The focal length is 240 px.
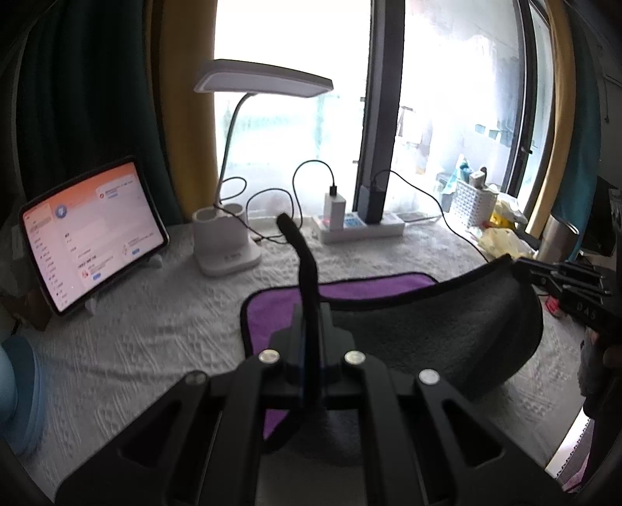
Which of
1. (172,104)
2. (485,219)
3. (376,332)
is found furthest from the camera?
(485,219)

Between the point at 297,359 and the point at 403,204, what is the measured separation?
709 mm

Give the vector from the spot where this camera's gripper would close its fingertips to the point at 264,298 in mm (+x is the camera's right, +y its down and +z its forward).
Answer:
(-58, 26, 175)

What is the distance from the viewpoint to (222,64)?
0.13 m

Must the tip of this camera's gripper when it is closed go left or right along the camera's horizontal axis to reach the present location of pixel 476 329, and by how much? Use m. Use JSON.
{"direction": "right", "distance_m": 0.116}

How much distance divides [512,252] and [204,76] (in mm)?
558

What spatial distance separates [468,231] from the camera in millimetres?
507

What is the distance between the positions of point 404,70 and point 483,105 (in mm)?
434

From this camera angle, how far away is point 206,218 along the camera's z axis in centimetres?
36.0

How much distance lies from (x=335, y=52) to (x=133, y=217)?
1.852ft

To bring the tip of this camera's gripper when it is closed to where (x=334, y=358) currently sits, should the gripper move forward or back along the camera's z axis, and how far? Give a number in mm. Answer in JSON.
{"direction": "back", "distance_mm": 56}

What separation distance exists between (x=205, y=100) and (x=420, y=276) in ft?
1.51

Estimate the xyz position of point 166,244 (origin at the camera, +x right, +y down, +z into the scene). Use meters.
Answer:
(-0.249, -0.014, 0.364)

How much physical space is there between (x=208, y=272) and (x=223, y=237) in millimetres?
62

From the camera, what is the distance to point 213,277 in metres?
0.34

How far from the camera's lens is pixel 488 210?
19.13 inches

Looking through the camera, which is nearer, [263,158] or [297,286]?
[297,286]

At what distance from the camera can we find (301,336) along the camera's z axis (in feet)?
0.30

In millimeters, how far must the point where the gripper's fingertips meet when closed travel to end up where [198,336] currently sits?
184

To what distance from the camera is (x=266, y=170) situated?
1.807 feet

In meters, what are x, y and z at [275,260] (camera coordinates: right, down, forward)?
(-0.054, 0.014, 0.385)

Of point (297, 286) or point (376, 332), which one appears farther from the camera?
point (297, 286)

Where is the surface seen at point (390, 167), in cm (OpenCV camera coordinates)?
(22.6, -23.2, 59.9)

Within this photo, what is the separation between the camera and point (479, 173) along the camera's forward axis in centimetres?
45.6

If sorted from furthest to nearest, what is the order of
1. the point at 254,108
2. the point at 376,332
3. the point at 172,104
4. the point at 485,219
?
1. the point at 485,219
2. the point at 254,108
3. the point at 172,104
4. the point at 376,332

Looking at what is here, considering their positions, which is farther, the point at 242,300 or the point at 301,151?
the point at 301,151

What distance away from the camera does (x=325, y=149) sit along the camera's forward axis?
57.3 centimetres
